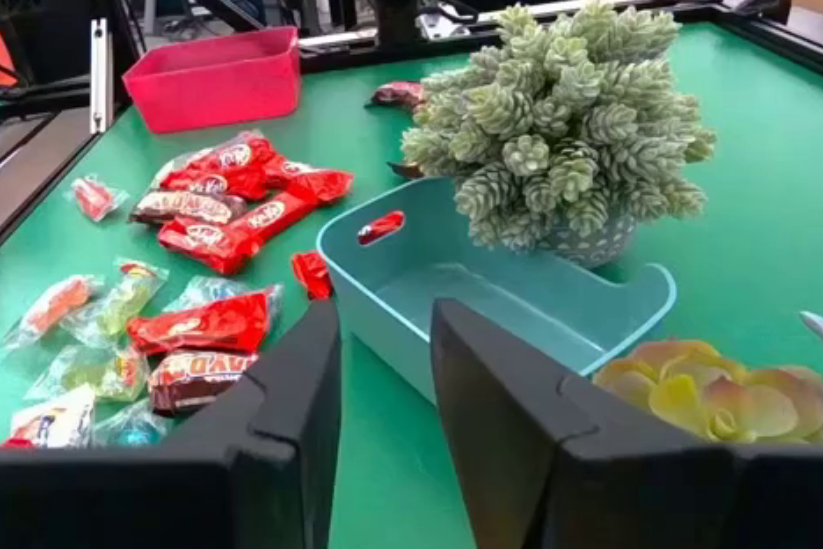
How far in the gripper's pointing direction does the pale blue basket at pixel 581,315 lie beyond the fingertips? Tell me briefly.
Answer: About 15.7cm along the axis.
For the green spiky plant, give the up-or-down offset from the gripper's boresight in the wrist image. Tell me briefly.
Answer: 0.9cm up.
Measure the sideways offset of the brown candy bar at pixel 162,204 from the jaws. Tell me briefly.
Answer: 14.1cm to the left or so.
How far left/right must the TCP travel to sit in line with the green spiky plant? Answer in a sentence.
Answer: It comes to 9.7cm to the right.
